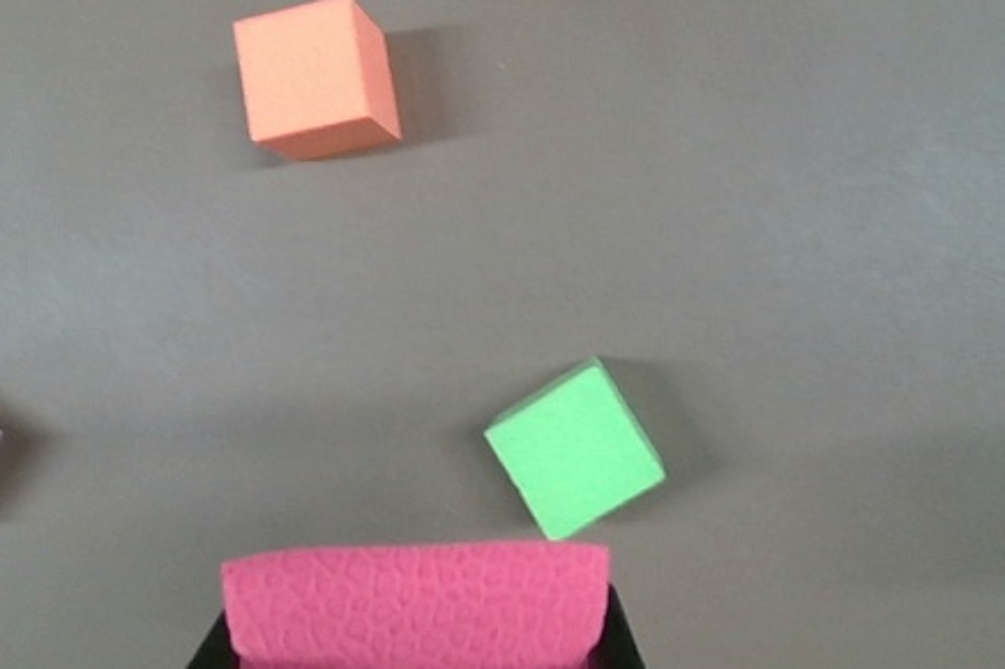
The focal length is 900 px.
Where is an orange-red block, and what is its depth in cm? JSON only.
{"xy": [312, 63], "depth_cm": 42.5}
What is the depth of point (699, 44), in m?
0.46
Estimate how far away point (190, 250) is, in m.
0.50
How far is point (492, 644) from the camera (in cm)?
13.0
